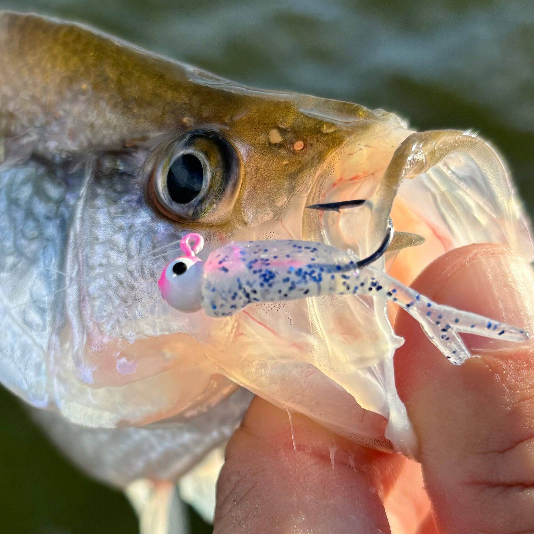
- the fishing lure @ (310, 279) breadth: 1.2 centimeters.
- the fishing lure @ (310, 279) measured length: 4.7 centimeters.
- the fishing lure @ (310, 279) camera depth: 10.0 centimeters.
